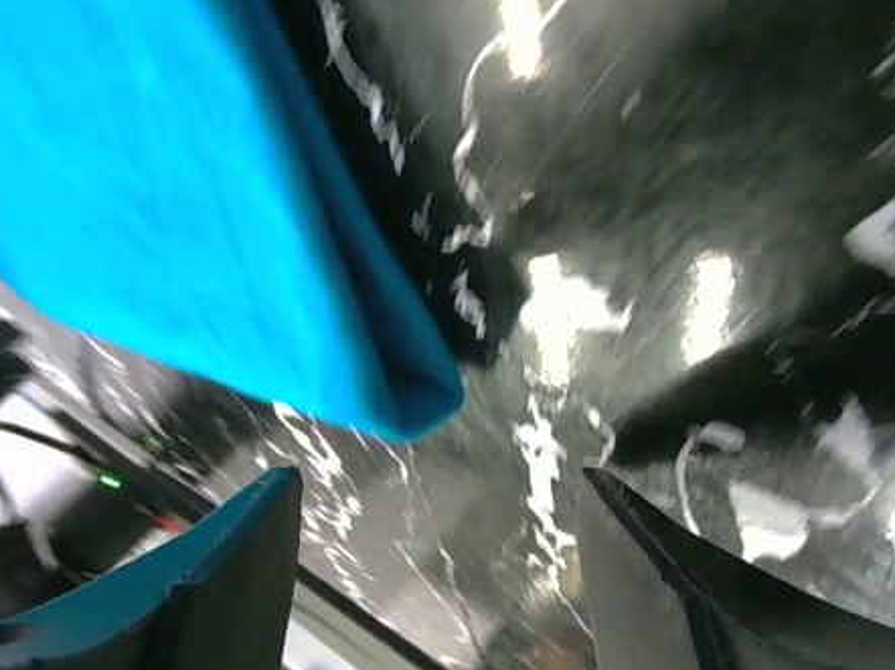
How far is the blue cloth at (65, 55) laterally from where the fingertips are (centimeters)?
left 6.5 centimeters
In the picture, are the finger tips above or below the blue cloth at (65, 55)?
below
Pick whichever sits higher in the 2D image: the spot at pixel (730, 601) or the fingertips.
the fingertips
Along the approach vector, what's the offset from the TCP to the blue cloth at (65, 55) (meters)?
0.053 meters
